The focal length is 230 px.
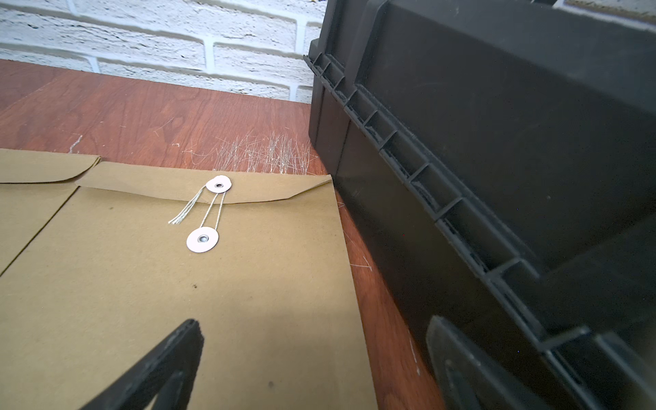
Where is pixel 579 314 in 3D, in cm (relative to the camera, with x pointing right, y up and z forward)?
(8.6, -3.4, 7.5)

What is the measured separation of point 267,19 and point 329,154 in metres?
0.223

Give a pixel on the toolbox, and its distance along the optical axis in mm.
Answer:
(497,142), 98 mm

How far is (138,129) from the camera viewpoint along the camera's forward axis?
27.3cm

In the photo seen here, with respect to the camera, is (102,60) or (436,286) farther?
(102,60)

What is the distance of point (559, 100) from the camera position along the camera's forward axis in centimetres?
8.0

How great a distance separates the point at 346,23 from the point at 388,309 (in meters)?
0.225

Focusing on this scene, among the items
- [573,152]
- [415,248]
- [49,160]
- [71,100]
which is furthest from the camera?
[71,100]

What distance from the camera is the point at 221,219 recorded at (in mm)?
200

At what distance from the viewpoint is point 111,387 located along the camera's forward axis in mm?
61

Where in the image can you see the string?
[206, 216]

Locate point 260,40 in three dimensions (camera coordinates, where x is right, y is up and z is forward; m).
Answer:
(-0.085, 0.226, 0.347)

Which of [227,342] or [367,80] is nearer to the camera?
[227,342]

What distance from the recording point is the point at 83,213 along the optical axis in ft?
0.597

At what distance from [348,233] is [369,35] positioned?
149mm

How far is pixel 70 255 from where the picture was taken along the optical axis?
0.159 meters

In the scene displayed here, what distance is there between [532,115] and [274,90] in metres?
0.375

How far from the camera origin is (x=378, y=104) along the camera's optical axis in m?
0.168

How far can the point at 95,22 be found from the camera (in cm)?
30.9
